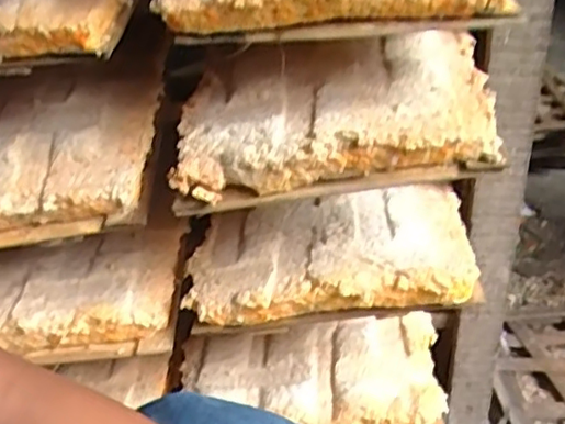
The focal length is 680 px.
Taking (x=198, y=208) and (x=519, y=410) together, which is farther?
(x=519, y=410)

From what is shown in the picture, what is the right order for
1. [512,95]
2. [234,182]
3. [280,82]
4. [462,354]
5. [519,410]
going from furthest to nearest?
[519,410], [462,354], [512,95], [280,82], [234,182]

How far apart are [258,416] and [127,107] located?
0.322 metres

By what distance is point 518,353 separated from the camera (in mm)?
1031

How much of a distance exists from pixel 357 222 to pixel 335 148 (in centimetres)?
14.5

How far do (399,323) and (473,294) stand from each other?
14.3cm

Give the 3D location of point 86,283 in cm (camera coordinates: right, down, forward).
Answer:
(-16.7, 6.1, 59.3)

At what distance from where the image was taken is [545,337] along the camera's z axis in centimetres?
106.8

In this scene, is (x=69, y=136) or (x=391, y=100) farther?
(x=69, y=136)

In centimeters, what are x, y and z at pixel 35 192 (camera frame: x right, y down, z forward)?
(-17.9, -1.4, 50.7)

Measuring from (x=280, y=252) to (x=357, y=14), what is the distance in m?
0.225

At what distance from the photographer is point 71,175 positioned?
0.515 meters

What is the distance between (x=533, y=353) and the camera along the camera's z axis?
1.033 m

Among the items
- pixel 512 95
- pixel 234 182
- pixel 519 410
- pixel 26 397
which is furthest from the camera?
pixel 519 410

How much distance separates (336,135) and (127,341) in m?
0.246

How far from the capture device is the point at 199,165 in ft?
1.555

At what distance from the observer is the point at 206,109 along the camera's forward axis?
0.527 metres

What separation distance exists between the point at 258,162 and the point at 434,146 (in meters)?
0.116

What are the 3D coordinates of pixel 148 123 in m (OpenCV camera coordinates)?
(-0.109, -0.072, 0.566)

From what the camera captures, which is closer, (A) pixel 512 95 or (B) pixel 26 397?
(B) pixel 26 397

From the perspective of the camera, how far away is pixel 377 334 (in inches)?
25.83

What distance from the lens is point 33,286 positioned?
589 mm

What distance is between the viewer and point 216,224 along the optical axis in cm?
63.2
